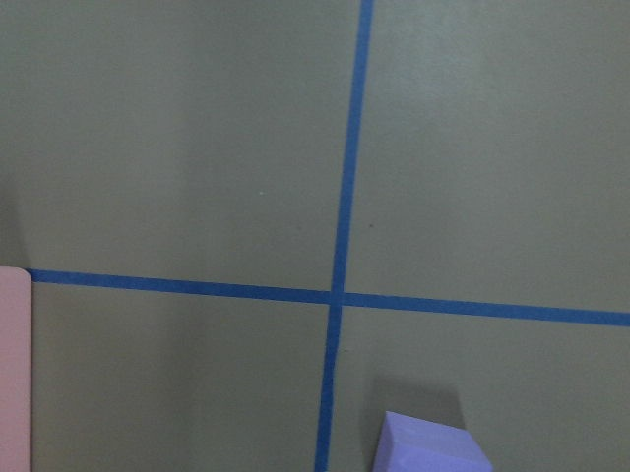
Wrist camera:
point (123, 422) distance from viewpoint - 299 mm.
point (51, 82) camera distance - 289 mm.
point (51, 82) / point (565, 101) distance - 324 mm.
